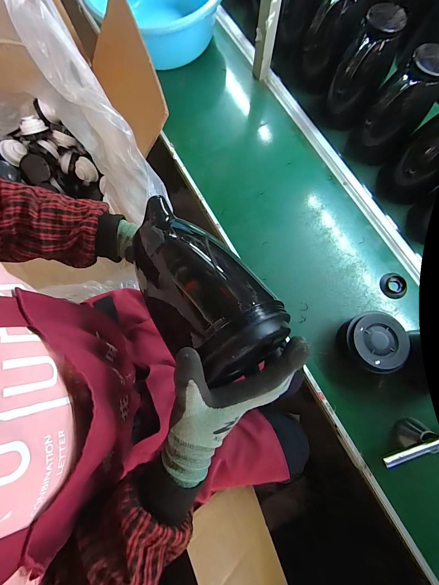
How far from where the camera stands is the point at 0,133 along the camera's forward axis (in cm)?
72.6

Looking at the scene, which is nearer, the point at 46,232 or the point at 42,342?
the point at 42,342

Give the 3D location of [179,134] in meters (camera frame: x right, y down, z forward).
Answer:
(-0.111, -0.435, 0.742)

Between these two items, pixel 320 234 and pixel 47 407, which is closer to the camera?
pixel 47 407

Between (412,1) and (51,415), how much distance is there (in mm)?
1108

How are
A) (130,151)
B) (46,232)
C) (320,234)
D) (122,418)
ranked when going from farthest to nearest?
(320,234)
(130,151)
(46,232)
(122,418)

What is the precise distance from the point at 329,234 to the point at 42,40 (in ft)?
2.211

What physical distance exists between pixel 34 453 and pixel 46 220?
288 mm

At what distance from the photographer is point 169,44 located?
0.695 metres

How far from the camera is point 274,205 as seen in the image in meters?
0.682

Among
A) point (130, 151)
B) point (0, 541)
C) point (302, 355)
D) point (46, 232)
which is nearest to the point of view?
point (0, 541)

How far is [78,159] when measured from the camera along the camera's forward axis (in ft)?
2.568

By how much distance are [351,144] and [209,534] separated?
38.75 inches

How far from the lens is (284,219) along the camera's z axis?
2.200 ft

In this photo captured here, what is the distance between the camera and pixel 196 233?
0.327m

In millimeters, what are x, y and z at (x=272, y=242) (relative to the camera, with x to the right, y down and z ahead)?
(129, -121, 657)

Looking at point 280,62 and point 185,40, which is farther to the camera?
point 280,62

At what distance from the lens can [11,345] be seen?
196mm

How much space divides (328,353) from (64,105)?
936 mm

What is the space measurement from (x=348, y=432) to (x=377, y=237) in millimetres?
453

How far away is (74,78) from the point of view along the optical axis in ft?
1.667

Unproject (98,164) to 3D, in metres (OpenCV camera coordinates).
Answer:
(-0.273, -0.288, 0.606)

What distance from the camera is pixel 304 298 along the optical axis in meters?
0.618
